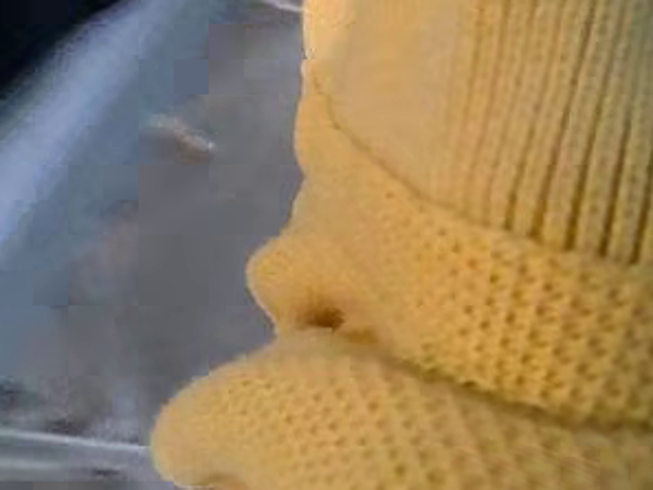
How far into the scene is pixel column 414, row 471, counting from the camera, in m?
0.059 m

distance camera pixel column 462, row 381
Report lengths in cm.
5.9 cm

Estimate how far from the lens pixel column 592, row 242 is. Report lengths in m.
0.055 m

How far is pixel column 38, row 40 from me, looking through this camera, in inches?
23.2 in

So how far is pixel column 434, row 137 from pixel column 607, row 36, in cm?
1.3 cm

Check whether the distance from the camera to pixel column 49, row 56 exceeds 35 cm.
yes

